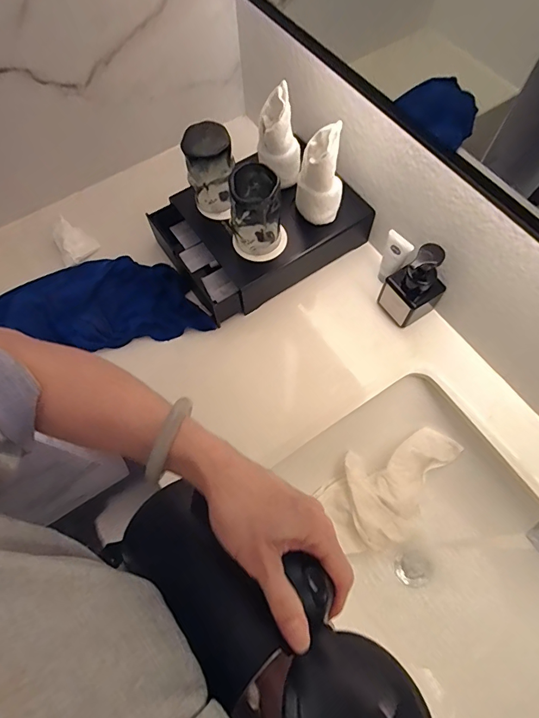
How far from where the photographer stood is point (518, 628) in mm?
565

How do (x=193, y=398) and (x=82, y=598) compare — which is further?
(x=193, y=398)

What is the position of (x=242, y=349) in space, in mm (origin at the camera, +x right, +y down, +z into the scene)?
(-45, -15, 655)

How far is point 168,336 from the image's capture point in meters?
0.647

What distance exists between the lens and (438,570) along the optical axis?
2.072 feet

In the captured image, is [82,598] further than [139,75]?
No

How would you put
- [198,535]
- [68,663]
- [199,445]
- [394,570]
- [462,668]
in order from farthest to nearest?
1. [394,570]
2. [462,668]
3. [198,535]
4. [199,445]
5. [68,663]

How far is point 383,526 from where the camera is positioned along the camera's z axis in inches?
24.80

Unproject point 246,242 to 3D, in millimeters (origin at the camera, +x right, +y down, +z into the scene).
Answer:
(-36, -181, 624)

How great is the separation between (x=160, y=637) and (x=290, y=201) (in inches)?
23.91

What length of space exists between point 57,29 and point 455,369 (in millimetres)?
755

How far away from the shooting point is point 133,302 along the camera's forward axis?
0.642 meters

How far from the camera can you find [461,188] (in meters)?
0.491

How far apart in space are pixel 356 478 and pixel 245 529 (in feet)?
1.327

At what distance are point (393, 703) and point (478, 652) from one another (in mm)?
415

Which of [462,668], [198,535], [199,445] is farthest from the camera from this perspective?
[462,668]

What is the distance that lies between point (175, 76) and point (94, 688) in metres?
0.834

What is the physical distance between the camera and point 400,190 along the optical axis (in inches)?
22.68

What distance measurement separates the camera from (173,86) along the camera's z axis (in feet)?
2.354

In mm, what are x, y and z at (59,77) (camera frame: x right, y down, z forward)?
(-321, -430, 615)

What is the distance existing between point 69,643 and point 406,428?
0.566m

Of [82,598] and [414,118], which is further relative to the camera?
[414,118]

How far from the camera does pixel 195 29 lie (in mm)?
668
